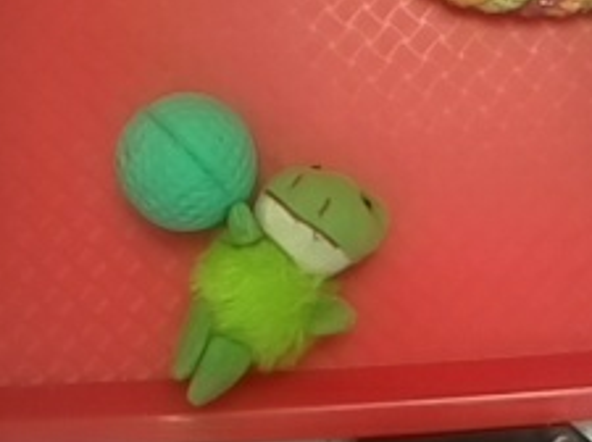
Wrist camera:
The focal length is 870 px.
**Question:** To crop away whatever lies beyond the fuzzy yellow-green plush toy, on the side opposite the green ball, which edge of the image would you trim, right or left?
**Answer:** right

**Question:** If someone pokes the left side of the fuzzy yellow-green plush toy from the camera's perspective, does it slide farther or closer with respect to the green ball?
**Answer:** farther

